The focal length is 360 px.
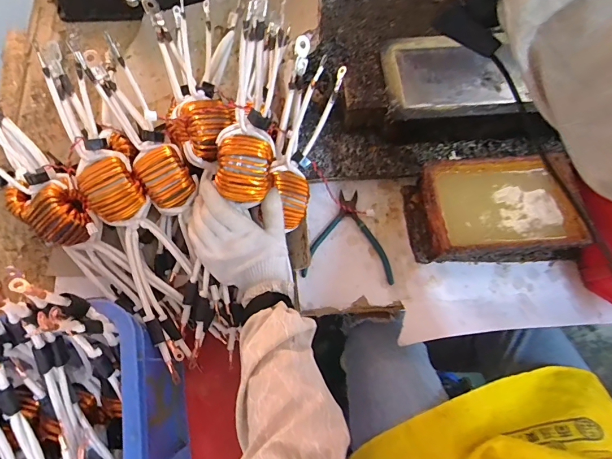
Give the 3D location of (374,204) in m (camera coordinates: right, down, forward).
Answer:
(0.106, -0.038, 0.568)

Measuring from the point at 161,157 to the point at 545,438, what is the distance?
646mm

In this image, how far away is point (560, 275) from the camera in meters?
0.545

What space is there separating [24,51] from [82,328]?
1.981ft

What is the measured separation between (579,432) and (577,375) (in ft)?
0.314

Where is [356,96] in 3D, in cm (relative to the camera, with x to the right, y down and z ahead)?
(7.3, -19.6, 54.1)

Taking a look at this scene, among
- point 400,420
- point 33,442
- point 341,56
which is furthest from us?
point 341,56

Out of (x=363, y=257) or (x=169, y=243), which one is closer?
(x=169, y=243)

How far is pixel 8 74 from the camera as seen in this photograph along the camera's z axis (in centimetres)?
62.1

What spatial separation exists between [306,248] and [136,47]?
1.664 ft

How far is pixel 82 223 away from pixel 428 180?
18.33 inches

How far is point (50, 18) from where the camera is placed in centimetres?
67.9

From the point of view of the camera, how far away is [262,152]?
430 mm

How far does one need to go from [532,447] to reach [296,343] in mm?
333

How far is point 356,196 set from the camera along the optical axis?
565 mm

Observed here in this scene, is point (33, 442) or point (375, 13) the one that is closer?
point (33, 442)

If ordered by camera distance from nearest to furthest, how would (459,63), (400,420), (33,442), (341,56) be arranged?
1. (33,442)
2. (400,420)
3. (459,63)
4. (341,56)

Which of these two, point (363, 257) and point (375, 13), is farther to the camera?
point (375, 13)

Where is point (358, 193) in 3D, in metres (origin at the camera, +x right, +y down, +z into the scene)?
(0.081, -0.056, 0.571)

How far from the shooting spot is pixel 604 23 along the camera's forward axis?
26.1 centimetres

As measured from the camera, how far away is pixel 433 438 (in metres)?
0.479

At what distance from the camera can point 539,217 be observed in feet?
1.667

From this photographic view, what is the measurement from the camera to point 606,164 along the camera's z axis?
26.5 cm
